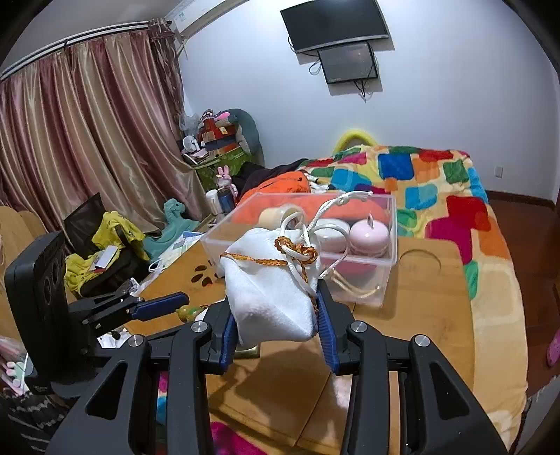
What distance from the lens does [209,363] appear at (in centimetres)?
6.3

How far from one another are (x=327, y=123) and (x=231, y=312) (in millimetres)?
1806

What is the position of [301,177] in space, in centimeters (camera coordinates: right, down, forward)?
(7.7, -16.3, 62.5)

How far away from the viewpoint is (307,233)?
0.120 m

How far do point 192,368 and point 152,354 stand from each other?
0.073 ft

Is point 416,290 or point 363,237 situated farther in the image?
point 363,237

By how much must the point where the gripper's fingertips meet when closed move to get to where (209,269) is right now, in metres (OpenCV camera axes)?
(-0.119, 0.029, 0.240)

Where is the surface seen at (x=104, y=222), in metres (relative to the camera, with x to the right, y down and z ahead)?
(-1.224, -0.073, 1.192)

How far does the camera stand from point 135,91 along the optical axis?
1358 millimetres

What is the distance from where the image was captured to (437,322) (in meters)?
0.181

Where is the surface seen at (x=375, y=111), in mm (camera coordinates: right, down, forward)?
(752, -919, 1330)

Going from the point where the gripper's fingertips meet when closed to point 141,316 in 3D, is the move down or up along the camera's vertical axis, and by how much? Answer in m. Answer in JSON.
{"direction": "down", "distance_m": 0.041}

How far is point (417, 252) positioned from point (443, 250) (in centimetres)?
5.0

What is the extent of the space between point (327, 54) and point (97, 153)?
6.349 feet

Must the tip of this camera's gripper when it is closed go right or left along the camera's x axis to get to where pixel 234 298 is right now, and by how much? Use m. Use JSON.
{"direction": "left", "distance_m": 0.019}

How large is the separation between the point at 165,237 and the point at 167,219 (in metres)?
0.210

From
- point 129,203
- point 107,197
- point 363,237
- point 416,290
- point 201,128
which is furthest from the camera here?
point 201,128

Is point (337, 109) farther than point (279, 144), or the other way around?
point (279, 144)

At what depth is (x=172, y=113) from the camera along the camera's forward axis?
71.59 inches

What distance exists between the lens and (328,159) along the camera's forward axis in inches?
41.67

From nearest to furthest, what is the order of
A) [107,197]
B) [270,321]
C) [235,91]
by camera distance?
1. [270,321]
2. [107,197]
3. [235,91]

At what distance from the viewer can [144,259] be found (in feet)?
4.752

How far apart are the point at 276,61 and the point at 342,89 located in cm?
60.4

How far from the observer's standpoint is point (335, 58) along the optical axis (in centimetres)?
113.4

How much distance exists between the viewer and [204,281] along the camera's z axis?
13.50 inches

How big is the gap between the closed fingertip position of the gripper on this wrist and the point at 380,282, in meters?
0.136
